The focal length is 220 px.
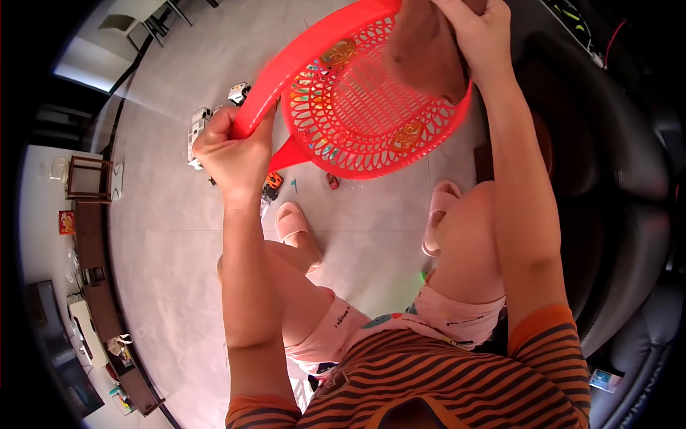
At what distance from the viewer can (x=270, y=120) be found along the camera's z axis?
0.178 m

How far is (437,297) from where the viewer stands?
35.2 centimetres

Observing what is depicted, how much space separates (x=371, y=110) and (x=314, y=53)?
0.393 m

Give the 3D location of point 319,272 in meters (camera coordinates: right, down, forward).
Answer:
(-0.123, 0.167, 0.731)

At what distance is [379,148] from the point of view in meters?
0.477

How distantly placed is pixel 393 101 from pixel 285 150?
27.3 centimetres

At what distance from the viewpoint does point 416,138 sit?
40.0 centimetres

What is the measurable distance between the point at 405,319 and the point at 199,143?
393mm

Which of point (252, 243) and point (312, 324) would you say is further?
point (312, 324)

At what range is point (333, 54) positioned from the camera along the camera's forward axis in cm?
37.5

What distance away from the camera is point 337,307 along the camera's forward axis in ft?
1.315

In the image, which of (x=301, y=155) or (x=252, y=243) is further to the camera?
(x=301, y=155)

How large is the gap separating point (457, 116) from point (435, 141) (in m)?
0.067

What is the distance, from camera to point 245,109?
152mm

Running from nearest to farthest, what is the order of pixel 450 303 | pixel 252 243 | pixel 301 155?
1. pixel 252 243
2. pixel 450 303
3. pixel 301 155

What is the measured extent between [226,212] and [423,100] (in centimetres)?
43.6

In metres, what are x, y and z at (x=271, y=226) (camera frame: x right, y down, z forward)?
(-0.298, 0.011, 0.742)

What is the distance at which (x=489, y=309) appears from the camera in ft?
0.948

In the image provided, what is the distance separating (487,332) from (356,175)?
0.423m

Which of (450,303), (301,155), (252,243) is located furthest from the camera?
(301,155)

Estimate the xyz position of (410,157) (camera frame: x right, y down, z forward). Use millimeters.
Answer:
(106, -127, 405)

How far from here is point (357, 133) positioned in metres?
0.522
